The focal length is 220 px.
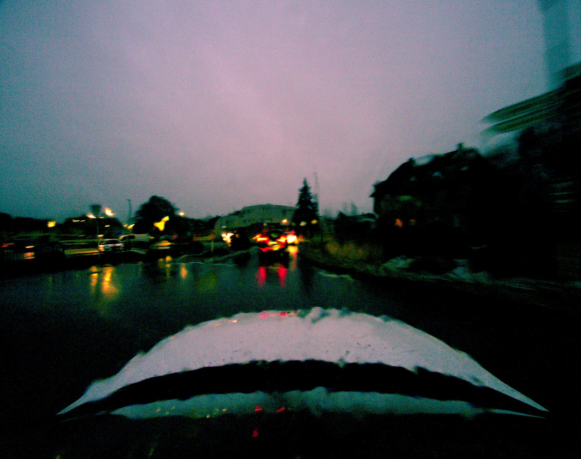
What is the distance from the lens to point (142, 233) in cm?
4308

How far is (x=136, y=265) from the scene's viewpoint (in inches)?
458

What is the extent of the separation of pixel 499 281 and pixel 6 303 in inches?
465

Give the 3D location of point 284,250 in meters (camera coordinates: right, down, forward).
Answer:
(-0.62, 1.36, 13.42)

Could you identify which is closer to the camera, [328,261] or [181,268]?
[328,261]

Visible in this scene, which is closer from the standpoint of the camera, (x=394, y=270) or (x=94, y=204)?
(x=394, y=270)

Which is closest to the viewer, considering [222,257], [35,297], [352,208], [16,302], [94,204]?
[16,302]

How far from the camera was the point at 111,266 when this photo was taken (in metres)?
15.0

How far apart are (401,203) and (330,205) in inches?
756

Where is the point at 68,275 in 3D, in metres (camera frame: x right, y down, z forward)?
(-13.75, 2.84, 13.23)

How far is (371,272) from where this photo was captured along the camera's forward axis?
22.6 feet

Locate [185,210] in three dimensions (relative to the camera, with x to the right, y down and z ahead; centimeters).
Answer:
(-658, -106, 1307)

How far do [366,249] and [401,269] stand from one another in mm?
2429

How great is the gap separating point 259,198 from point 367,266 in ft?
117

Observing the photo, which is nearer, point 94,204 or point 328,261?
point 328,261

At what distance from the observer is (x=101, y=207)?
1502 centimetres

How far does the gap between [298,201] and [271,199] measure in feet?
47.6

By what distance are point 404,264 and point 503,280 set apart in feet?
8.87

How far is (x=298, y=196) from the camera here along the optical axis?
56.7m

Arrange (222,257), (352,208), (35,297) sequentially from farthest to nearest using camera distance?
(352,208), (222,257), (35,297)

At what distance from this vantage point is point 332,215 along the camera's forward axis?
28.2 metres

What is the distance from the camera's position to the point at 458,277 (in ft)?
18.4

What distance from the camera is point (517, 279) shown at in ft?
17.3
